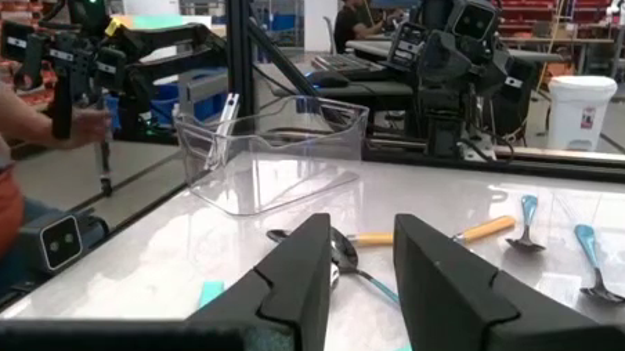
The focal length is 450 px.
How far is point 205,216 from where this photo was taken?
56.7 cm

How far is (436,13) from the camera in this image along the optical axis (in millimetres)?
621

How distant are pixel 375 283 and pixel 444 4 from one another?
0.410 meters

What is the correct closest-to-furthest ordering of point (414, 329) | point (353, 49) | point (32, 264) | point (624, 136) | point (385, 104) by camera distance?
point (414, 329) → point (32, 264) → point (385, 104) → point (353, 49) → point (624, 136)

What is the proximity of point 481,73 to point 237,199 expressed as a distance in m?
0.361

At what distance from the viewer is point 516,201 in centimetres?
61.0

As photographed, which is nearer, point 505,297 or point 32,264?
point 505,297

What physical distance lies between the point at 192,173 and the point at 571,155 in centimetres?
63.6

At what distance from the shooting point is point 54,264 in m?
0.438

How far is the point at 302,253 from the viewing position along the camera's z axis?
0.082 metres

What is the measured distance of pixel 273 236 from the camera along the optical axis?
0.470m

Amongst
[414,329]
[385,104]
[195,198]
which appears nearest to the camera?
[414,329]

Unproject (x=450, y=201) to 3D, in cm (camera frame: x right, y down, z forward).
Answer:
(18.7, 3.4, 60.9)

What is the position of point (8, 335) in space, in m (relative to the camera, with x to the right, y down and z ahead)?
(-0.024, 0.013, 0.036)

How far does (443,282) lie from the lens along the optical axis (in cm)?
7.4

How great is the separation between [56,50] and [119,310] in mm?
541

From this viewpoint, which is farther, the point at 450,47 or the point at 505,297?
the point at 450,47

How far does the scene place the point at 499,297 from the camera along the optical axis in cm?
6.6

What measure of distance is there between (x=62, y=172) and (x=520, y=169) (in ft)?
9.079

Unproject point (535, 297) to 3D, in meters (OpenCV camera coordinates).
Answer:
(0.033, 0.018, 0.066)

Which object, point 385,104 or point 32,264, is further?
point 385,104

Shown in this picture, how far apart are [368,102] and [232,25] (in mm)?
458

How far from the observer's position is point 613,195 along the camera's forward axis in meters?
0.627
